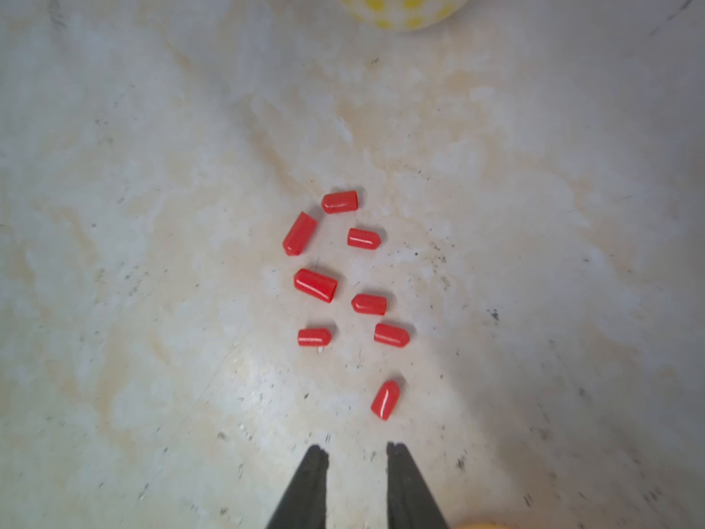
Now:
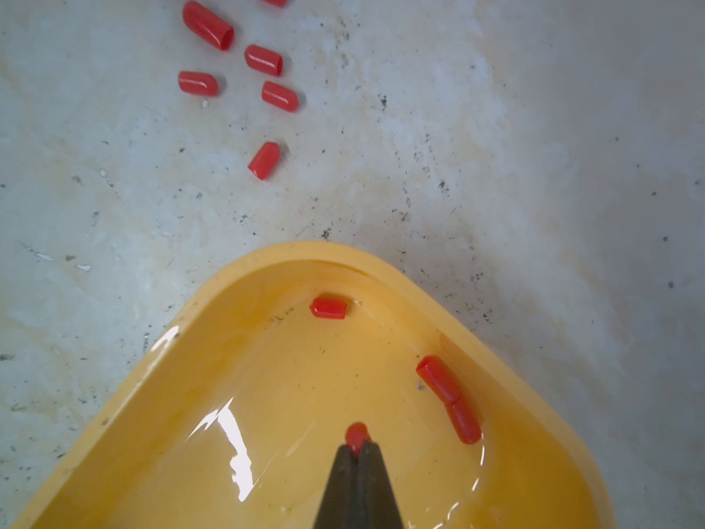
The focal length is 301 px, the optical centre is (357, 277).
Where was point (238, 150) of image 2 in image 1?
[357, 389]
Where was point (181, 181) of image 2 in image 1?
[309, 426]
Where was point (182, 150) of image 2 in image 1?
[306, 396]
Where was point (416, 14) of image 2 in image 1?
[510, 221]
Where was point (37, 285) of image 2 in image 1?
out of view
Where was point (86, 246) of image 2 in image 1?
[236, 497]
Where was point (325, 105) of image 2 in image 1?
[434, 330]
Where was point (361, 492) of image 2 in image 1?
on the gripper
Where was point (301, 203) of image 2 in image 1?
[429, 434]
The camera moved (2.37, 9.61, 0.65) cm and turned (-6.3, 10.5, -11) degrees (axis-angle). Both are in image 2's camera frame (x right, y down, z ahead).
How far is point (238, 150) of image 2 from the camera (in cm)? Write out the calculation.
In image 1: (357, 389)
Lens distortion: small, but non-square pixels can throw off triangulation
Depth ≈ 15.8 cm
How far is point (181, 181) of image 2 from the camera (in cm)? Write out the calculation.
In image 1: (309, 426)
Lens distortion: small, but non-square pixels can throw off triangulation
Depth ≈ 15.8 cm
